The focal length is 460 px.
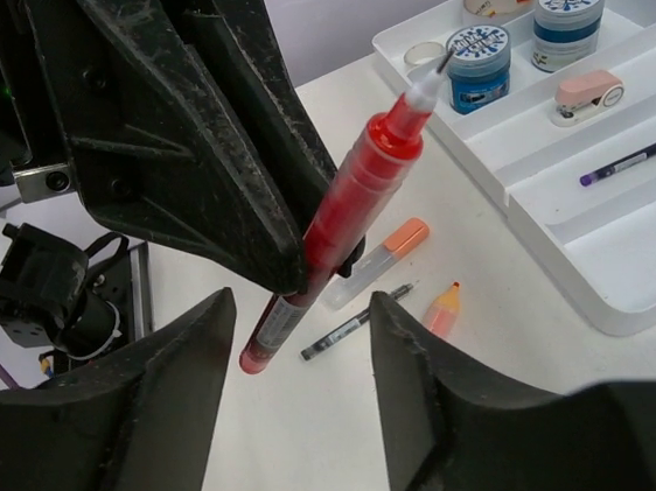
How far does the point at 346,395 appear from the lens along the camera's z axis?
1.224 ft

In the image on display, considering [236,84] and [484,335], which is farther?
[484,335]

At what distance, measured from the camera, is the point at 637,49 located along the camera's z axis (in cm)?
48.6

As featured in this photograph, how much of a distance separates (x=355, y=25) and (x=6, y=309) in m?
0.551

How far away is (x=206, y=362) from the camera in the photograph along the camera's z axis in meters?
0.111

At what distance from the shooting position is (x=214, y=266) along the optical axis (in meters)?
0.494

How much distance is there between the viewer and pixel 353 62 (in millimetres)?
637

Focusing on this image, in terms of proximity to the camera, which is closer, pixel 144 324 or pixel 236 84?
pixel 236 84

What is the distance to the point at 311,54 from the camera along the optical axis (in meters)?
0.660

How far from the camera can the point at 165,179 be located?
4.76 inches

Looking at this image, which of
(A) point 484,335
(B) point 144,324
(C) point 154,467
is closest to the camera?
(C) point 154,467

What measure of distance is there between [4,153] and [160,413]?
0.195 metres

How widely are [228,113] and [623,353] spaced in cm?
35.3

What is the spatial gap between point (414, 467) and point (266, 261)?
4.8 centimetres

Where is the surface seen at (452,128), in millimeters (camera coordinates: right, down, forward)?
(123, -116, 458)

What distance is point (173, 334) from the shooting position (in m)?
0.103

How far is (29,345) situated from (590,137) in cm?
54.9

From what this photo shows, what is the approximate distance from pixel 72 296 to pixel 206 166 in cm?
35.6

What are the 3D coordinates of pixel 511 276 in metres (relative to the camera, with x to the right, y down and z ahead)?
(0.157, 0.027, 0.392)

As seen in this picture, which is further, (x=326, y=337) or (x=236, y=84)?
(x=326, y=337)

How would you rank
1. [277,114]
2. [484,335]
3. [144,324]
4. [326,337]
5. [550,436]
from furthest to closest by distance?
[144,324] → [326,337] → [484,335] → [277,114] → [550,436]

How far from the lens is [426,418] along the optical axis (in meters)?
0.070

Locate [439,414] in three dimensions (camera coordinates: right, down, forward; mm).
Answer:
(16, 24, 64)
